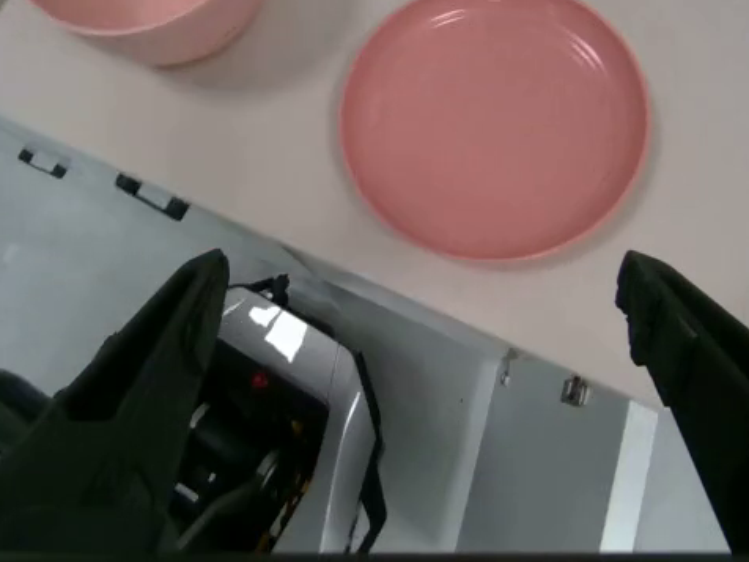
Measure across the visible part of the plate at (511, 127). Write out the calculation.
Physical size ≈ 17.7 cm
Edges: (339, 127), (647, 127)
Apparent size = 647 − 339 = 308 px
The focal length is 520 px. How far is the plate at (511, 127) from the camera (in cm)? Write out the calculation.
Distance from the camera = focal length × physical size / apparent size = 520 × 17.7 / 308 = 29.9 cm
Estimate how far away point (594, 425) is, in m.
0.322
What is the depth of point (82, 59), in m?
0.340
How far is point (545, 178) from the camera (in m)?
0.295
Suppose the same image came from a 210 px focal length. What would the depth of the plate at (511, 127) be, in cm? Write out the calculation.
Distance from the camera = focal length × physical size / apparent size = 210 × 17.7 / 308 = 12.1 cm
